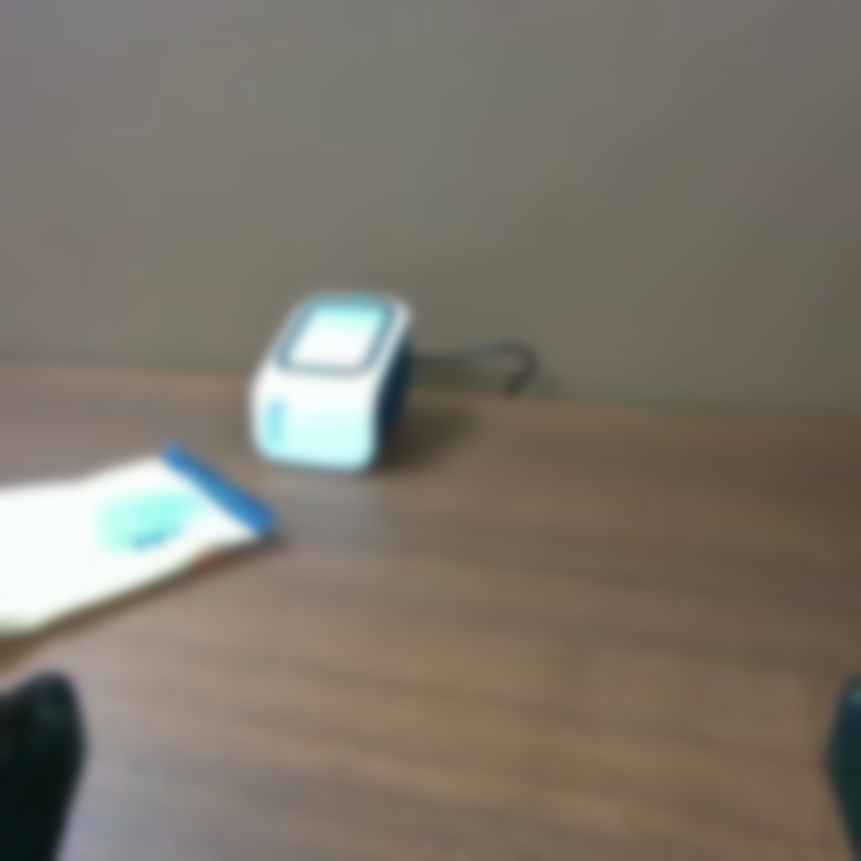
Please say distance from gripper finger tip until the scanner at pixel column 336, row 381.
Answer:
~17.1 inches
